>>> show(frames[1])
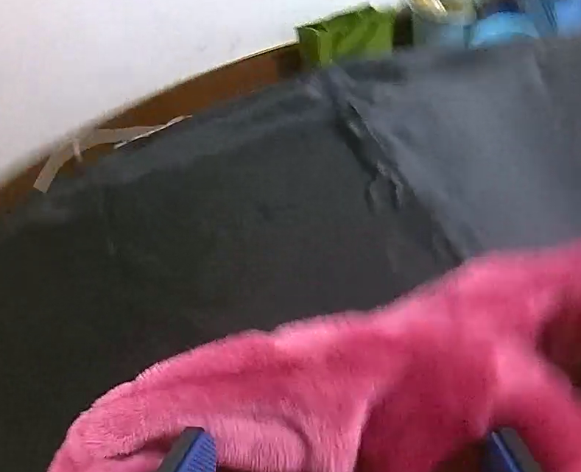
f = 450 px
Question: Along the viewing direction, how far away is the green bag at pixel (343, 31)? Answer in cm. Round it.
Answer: approx. 128 cm

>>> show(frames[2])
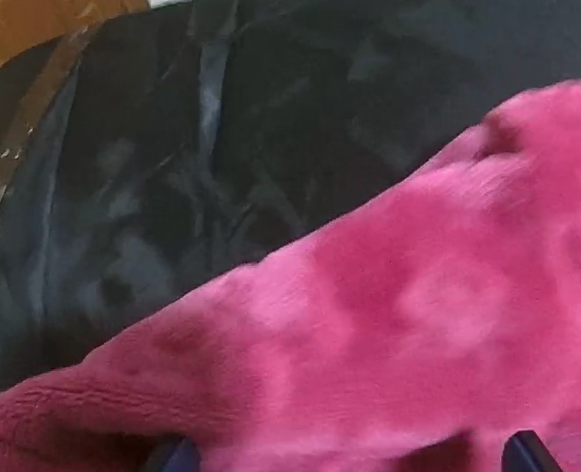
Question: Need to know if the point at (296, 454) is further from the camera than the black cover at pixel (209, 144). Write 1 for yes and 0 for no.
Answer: 0

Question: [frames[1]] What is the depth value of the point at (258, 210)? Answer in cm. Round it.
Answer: approx. 22 cm

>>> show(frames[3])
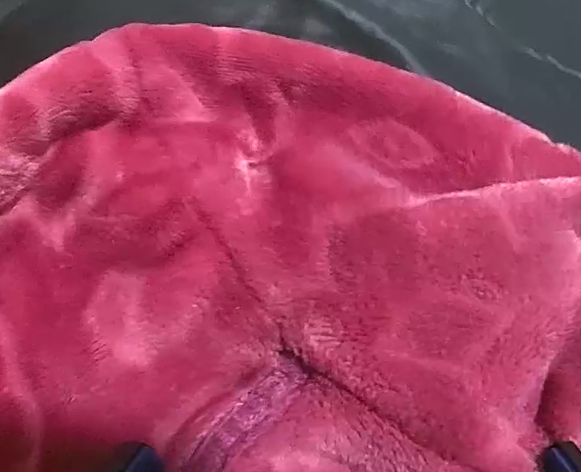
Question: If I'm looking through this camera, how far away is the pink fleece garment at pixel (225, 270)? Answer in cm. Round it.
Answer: approx. 12 cm

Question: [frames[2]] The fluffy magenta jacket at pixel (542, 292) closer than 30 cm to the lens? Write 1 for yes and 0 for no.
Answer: 1

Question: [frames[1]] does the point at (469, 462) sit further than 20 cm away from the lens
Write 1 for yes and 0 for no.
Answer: 0

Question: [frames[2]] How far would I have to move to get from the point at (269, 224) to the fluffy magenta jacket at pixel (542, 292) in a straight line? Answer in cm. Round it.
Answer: approx. 11 cm

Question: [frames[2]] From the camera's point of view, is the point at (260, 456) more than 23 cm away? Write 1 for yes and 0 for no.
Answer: 0

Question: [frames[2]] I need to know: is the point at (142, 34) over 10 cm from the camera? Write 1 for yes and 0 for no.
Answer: 1

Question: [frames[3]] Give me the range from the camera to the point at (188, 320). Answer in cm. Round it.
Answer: approx. 11 cm

